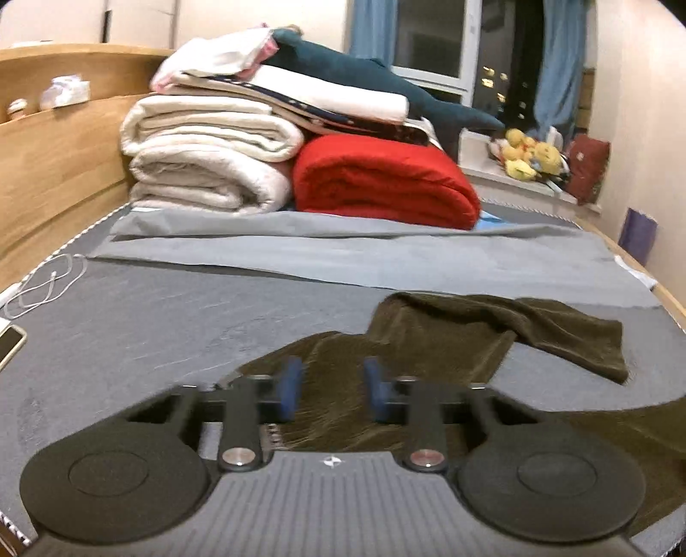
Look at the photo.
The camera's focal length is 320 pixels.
extra depth of point 557,155 over point 191,291 - 653 mm
point 437,103 observed depth - 922 mm
point 419,477 observed depth - 57 mm
farther from viewpoint point 317,314 vs point 266,22 - Point 266,22
